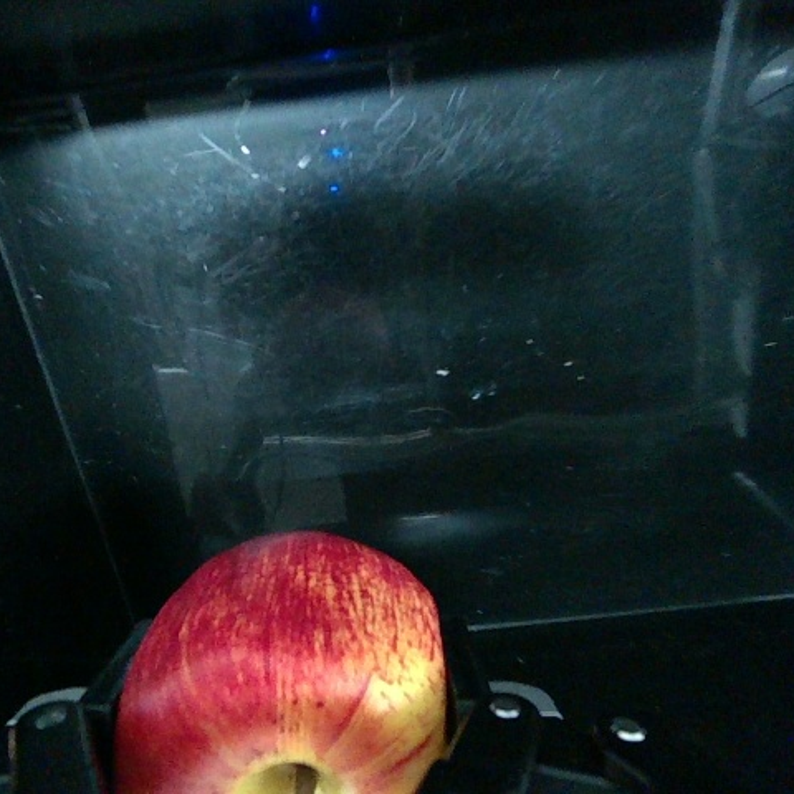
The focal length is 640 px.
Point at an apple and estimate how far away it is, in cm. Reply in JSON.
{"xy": [283, 660], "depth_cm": 10.8}
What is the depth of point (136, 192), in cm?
19.6
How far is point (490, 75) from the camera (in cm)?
18.1
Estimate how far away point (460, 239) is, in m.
0.201
